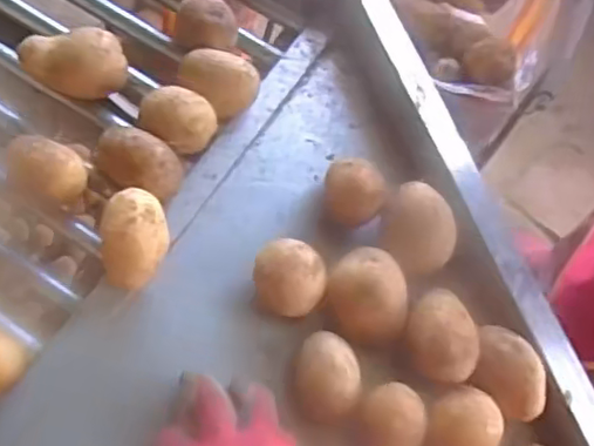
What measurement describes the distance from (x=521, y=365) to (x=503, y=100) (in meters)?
0.361

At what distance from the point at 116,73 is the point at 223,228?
5.98 inches

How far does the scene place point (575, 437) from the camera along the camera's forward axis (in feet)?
1.727

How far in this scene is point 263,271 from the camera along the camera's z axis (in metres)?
0.506

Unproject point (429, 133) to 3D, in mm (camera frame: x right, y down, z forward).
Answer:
(102, -71, 589)

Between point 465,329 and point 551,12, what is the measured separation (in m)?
0.470

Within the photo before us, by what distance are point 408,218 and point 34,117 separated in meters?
0.530

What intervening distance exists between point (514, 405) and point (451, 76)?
42.2 cm

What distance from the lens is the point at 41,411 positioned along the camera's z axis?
465mm

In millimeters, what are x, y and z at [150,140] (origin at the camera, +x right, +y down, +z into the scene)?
(-112, -62, 520)

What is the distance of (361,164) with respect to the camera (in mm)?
553

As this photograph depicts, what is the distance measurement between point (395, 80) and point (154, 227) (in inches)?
9.80

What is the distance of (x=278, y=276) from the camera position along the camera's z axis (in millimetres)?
505

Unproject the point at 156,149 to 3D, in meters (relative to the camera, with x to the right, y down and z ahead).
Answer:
(-0.107, -0.054, 0.518)

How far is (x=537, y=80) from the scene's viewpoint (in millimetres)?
810

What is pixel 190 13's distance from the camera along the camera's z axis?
0.584 m

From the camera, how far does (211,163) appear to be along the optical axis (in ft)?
1.880

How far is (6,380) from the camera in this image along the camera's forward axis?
0.457 metres
